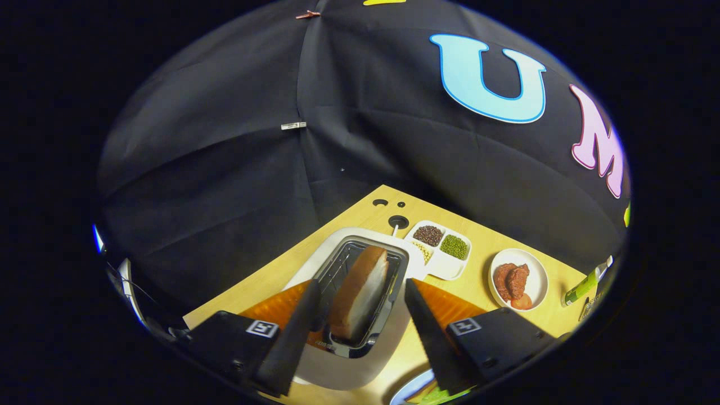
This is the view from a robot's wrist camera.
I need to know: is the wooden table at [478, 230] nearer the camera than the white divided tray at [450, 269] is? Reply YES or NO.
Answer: NO
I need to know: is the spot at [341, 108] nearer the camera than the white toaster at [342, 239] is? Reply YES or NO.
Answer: NO
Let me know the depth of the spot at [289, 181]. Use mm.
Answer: Its depth is about 679 mm.
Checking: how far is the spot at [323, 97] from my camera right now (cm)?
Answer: About 55.2 cm.
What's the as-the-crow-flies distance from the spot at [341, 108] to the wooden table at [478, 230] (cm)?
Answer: roughly 65.6 cm
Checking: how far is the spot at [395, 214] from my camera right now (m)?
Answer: The depth is 0.510 m.
